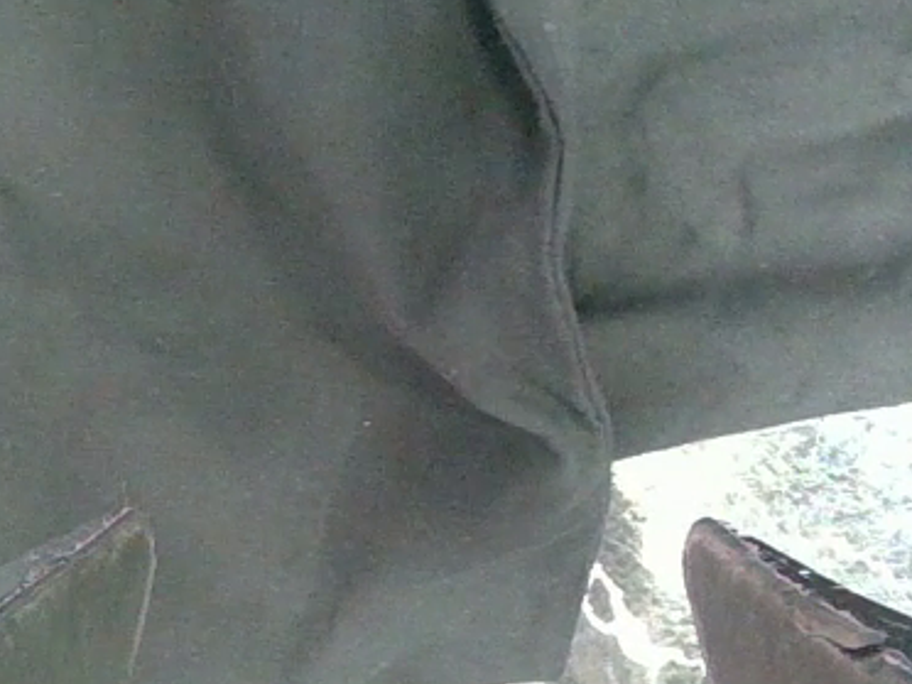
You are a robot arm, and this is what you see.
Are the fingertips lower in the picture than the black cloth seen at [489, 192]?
Yes.
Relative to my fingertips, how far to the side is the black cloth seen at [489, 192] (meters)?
I'd say 0.012 meters right.
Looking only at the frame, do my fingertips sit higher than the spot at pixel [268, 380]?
No.
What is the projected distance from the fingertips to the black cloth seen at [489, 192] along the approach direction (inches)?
Roughly 2.4 inches ahead of the tips.
